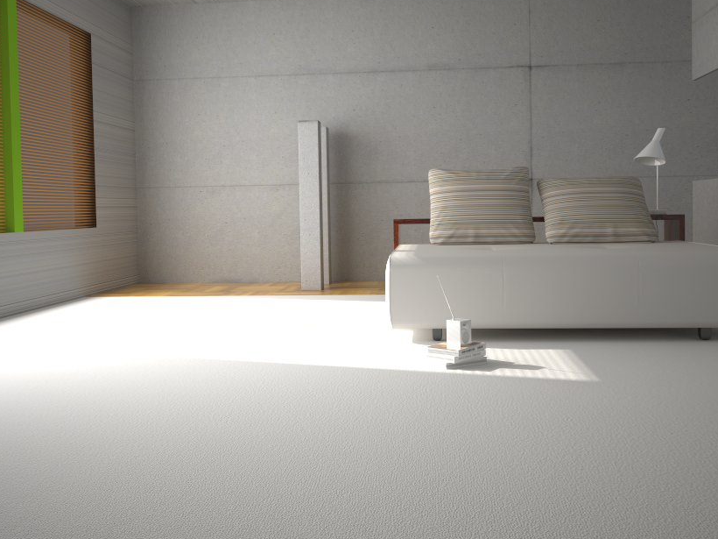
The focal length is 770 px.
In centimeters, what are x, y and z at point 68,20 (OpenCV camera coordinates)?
(-272, -233, 715)

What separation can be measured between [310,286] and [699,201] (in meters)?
3.79

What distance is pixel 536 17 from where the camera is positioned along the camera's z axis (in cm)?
824

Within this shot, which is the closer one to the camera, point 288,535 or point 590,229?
point 288,535

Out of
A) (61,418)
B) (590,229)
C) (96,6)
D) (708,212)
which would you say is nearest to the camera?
(61,418)

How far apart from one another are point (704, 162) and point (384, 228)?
348 centimetres

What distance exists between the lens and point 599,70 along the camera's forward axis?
822cm

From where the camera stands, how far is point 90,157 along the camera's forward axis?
8.14 m

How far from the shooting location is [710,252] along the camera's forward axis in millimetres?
4473

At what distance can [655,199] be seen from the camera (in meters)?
8.28

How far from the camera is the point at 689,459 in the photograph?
2457 millimetres

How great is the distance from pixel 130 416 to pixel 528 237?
3541 mm

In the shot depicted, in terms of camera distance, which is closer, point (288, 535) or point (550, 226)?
point (288, 535)

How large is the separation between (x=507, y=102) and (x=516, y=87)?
184 millimetres

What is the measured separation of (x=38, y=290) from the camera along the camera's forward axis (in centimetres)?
663

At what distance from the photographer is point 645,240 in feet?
18.3

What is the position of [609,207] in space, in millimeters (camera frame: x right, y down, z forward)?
(1846, -459, 5682)

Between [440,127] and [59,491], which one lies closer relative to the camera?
[59,491]

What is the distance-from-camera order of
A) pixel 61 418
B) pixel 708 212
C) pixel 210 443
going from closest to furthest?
pixel 210 443
pixel 61 418
pixel 708 212

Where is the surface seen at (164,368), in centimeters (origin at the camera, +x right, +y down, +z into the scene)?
(-101, 51, 402)

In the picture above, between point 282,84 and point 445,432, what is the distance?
6443 mm

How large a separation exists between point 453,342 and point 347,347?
787 mm

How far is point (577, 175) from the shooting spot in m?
8.33
